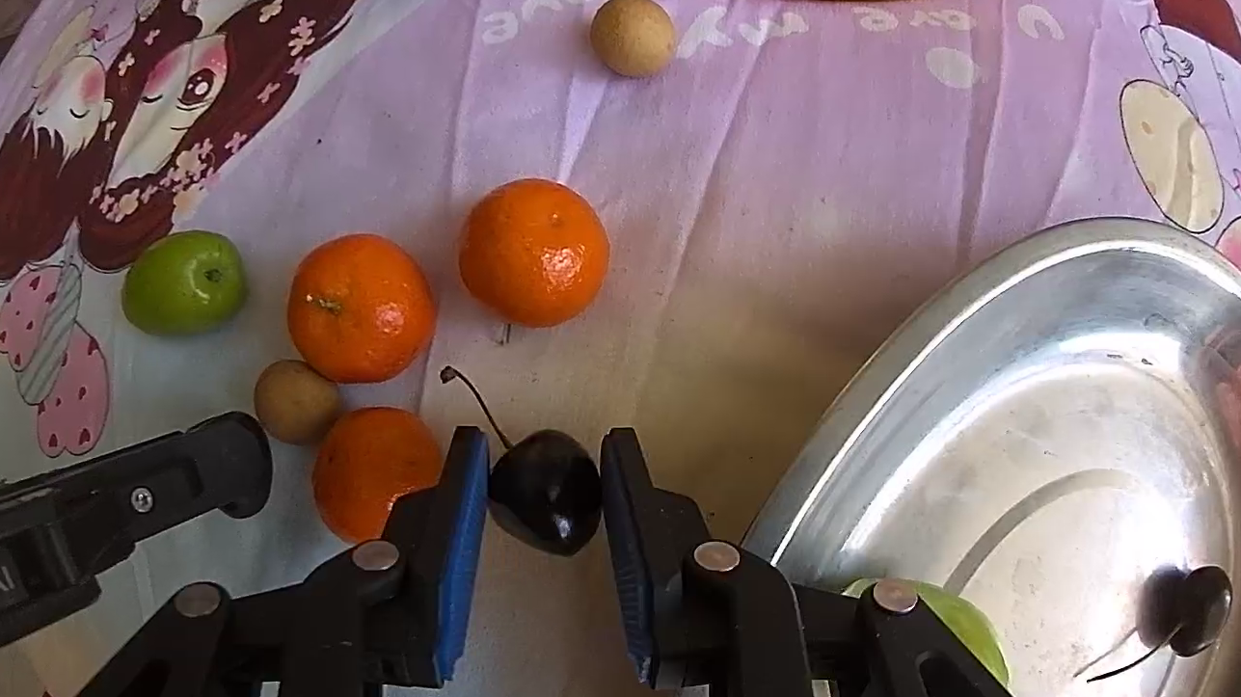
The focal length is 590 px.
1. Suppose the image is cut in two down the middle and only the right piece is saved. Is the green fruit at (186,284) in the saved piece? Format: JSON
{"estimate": "no"}
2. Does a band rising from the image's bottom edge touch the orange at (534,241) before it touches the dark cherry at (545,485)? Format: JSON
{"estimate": "no"}
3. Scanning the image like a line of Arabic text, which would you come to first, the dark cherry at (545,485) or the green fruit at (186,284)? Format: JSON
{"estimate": "the dark cherry"}
